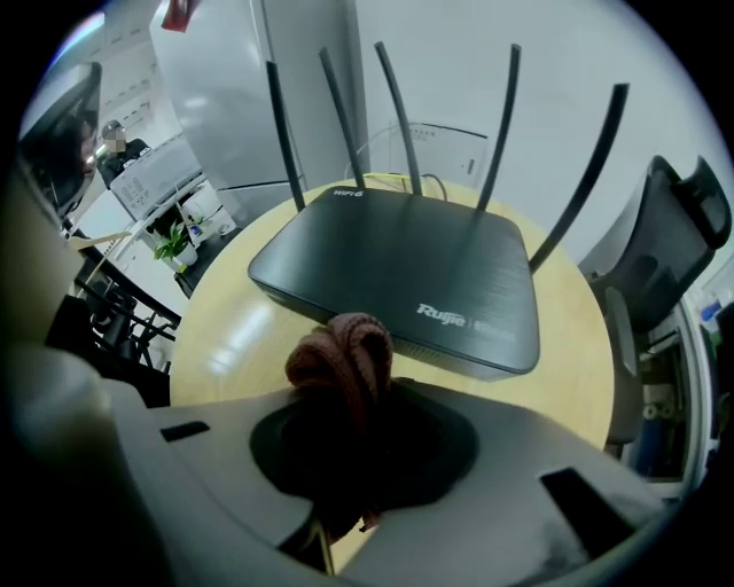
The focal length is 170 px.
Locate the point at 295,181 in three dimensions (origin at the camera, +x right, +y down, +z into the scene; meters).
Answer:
(-0.087, -0.130, 0.178)

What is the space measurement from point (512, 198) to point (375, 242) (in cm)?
59.2

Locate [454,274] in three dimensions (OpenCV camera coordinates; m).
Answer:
(0.065, -0.011, 0.121)

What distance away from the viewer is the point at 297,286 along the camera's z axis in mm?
125

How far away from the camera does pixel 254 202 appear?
54.9 cm

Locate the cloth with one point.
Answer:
(341,351)

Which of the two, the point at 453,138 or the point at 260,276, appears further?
the point at 453,138

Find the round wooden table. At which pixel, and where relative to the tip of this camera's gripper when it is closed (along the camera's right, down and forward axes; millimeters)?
[224,334], offset (-141, -7, 38)

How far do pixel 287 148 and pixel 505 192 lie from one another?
61.3cm

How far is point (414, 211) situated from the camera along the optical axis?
167mm

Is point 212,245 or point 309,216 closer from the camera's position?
point 309,216

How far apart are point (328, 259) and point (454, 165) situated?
56.1 centimetres

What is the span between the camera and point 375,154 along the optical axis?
55.9 cm

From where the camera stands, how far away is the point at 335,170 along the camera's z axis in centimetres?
63.0

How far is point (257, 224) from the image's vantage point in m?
0.262

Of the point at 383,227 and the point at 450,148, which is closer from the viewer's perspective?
the point at 383,227

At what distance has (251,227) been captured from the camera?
0.845ft

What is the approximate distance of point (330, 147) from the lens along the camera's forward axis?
547 mm

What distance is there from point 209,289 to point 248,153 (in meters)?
0.492
